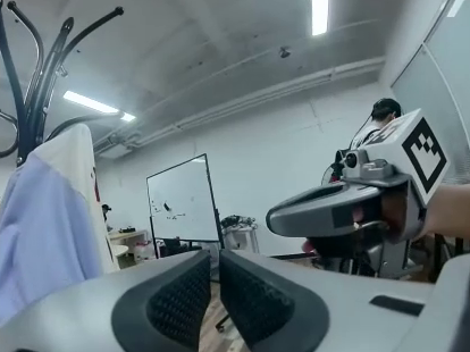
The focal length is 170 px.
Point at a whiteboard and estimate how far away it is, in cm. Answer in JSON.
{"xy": [181, 192], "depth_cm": 193.6}
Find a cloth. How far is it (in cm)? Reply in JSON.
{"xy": [67, 228], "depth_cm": 16.3}
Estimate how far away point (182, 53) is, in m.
2.59
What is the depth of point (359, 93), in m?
2.27
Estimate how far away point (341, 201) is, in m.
0.12
